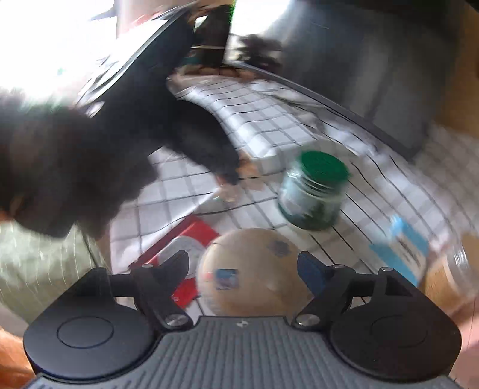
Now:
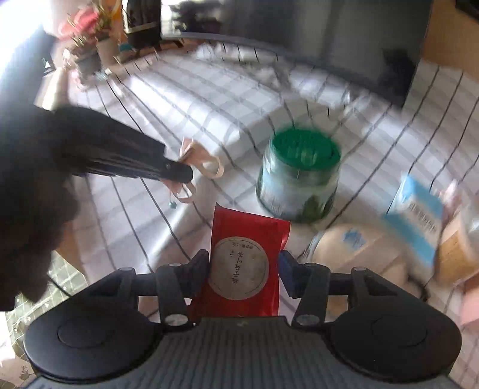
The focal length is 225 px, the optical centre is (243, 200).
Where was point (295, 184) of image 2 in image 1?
[310, 189]
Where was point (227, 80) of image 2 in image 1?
[274, 113]
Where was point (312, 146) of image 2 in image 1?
[330, 164]
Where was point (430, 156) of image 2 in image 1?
[430, 208]
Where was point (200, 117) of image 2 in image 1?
[244, 134]
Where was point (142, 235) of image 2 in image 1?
[172, 205]
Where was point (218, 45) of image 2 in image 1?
[274, 84]
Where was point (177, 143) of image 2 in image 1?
hidden
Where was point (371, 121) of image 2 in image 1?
[384, 173]
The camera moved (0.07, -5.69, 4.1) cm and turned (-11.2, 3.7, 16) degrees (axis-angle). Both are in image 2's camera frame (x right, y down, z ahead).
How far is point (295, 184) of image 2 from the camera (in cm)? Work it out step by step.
Match in image 1: (310, 189)
Lens distortion: small
Without the rotation = (310, 189) rotated by (11.2, -3.7, -16) degrees = (285, 128)
Disparity in y = 128 - 184 = -56 px
Pixels from centre = 128 - 200 = -72 px
Depth = (focal length · move down - pixels from centre · move ahead) / disparity = (225 · (-5.69) - (-72) · 4.1) / (-56) = (-1280.25 - (-295.2)) / (-56) = -985.05 / (-56) = 17.6 cm
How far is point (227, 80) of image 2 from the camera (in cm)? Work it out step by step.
Match in image 1: (274, 113)
Lens distortion: too large to triangulate
Depth ≈ 34.7 cm
